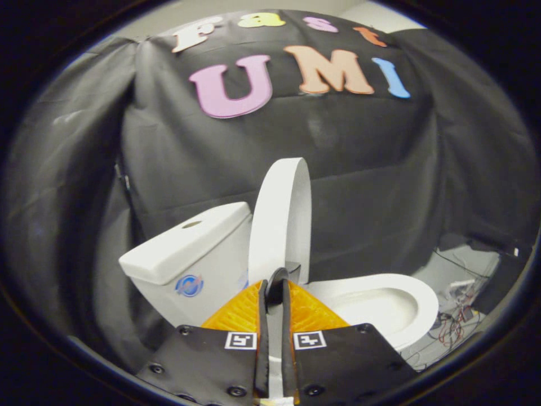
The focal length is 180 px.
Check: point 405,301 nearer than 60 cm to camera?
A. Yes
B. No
A.
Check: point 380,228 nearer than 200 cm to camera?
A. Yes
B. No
A.
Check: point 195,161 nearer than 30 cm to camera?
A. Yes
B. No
B.
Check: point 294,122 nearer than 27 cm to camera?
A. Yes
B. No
B.
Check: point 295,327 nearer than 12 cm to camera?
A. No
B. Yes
B.
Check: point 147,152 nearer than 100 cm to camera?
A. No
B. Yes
B.
